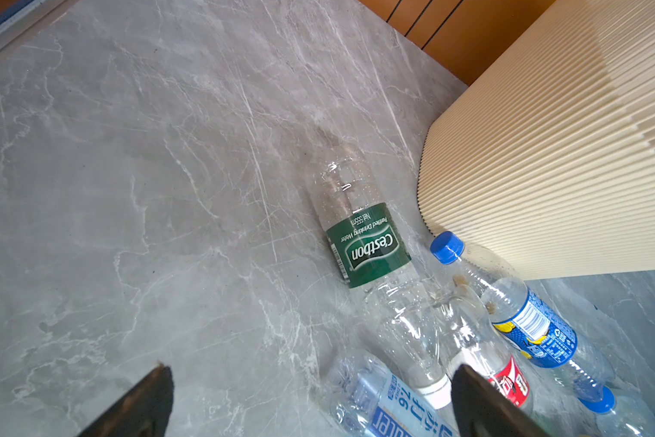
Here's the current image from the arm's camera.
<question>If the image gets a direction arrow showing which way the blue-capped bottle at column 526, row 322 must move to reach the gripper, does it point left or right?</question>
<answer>left</answer>
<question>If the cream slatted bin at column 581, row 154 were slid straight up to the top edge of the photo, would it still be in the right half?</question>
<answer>yes</answer>
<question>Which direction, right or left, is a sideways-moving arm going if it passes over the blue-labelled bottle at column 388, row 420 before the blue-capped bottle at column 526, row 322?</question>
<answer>right</answer>
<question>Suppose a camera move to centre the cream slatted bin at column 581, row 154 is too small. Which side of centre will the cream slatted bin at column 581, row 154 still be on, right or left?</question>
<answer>right</answer>
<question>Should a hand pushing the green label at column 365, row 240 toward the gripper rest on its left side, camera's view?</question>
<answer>no</answer>
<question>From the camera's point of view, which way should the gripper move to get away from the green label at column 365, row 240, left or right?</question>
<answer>left</answer>
